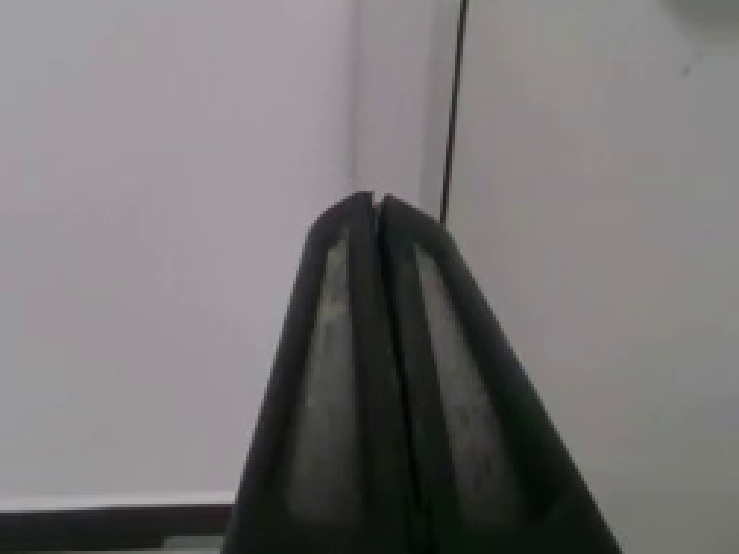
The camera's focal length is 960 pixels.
Please tell me whether the spot at <681, 461> or the spot at <587, 45> is farther from the camera. -> The spot at <681, 461>
At what distance from the camera does the spot at <523, 238> appear? Roughly is fine. -> Approx. 0.35m
Please report the distance between the lens and the spot at <620, 373>. Roughly is fine. -> Approx. 0.41m
Camera-to-spot at <153, 552> range? Roughly is fine. -> Approx. 0.85m
